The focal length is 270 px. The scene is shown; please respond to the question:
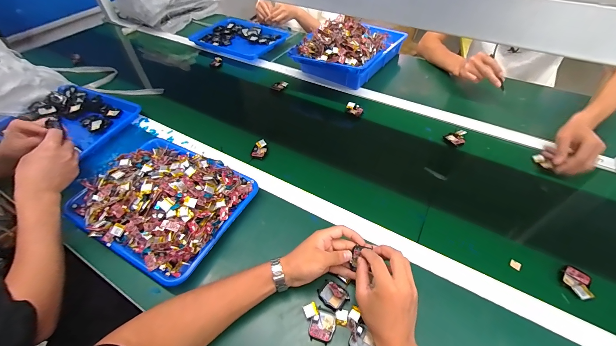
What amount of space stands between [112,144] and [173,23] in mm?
697

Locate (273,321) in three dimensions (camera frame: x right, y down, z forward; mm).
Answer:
(-53, 231, 416)

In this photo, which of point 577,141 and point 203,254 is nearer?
point 203,254

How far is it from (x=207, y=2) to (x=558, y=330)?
1.49 metres

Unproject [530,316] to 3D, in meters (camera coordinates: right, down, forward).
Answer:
(0.342, 0.220, 0.412)

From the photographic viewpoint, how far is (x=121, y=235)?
488mm

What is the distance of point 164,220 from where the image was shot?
47.6 centimetres

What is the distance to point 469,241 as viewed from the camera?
0.53 meters

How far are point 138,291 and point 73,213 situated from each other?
0.21 metres

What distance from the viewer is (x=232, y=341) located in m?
0.40

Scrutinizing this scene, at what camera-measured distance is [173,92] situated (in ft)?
4.12

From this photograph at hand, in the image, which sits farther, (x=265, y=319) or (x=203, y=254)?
(x=203, y=254)

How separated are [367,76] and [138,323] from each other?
789mm

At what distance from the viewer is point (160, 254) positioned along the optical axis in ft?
1.49

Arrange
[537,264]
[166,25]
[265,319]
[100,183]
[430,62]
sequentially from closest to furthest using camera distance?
[265,319]
[537,264]
[100,183]
[430,62]
[166,25]

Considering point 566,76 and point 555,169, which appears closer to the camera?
point 555,169

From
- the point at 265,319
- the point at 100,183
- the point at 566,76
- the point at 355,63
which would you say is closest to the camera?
the point at 265,319

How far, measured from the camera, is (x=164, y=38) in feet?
3.82

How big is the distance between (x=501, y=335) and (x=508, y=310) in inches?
1.66

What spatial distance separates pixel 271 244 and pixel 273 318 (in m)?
0.14

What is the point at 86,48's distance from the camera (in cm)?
110.5

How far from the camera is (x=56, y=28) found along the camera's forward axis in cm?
146.4

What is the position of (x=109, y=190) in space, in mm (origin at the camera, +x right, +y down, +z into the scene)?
(-391, 34, 528)
